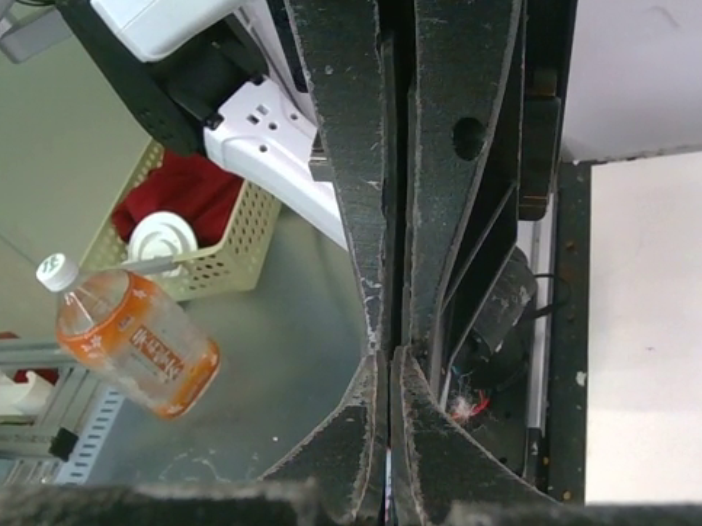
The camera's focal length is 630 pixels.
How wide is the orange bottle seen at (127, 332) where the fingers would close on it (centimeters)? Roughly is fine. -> 9
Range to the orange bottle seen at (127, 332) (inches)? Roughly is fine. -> 22
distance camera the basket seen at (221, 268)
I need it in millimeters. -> 704
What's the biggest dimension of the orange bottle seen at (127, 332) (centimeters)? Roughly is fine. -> 19
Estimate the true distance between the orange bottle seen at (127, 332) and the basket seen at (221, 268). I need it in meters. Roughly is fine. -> 0.16
